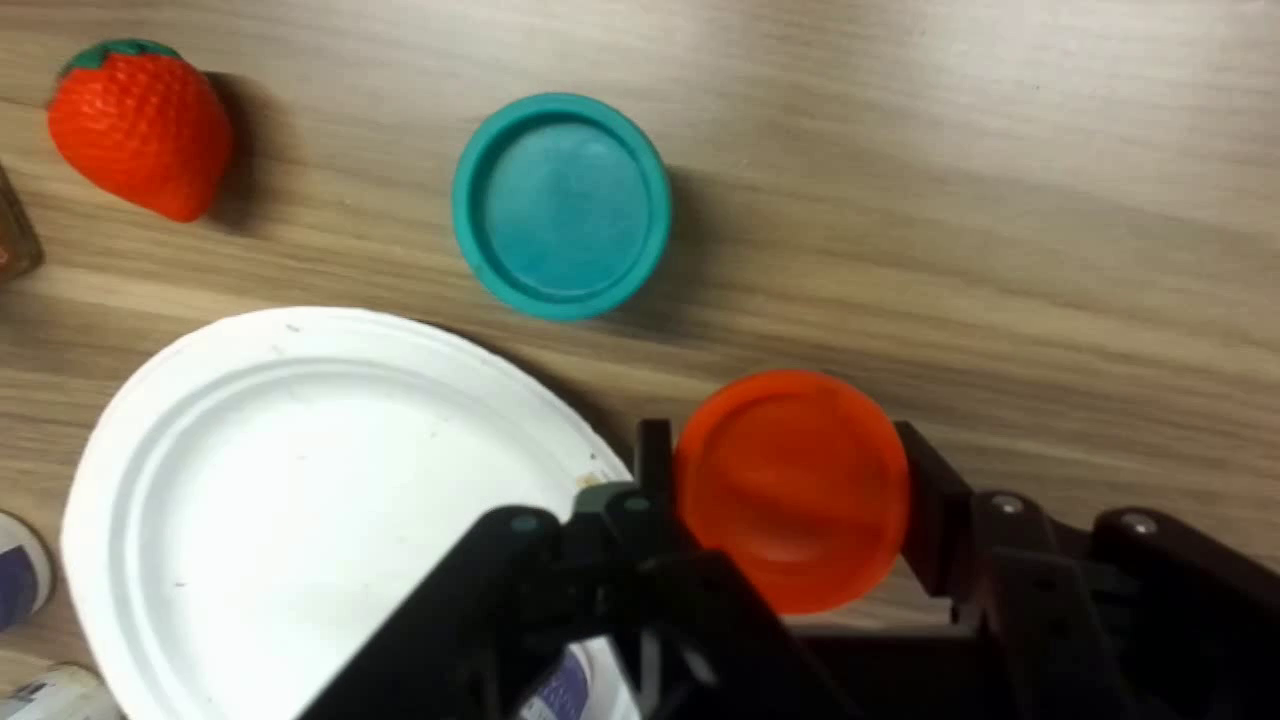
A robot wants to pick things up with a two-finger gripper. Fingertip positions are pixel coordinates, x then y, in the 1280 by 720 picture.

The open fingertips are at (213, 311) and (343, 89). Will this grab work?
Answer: No

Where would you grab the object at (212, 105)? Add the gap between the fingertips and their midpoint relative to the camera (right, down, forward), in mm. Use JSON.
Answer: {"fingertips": [[181, 9], [193, 254]], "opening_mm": 71, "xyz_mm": [-137, -68, 221]}

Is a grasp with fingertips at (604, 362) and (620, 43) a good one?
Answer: Yes

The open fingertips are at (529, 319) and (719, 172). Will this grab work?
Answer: Yes

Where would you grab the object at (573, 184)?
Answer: [[574, 66], [603, 342]]

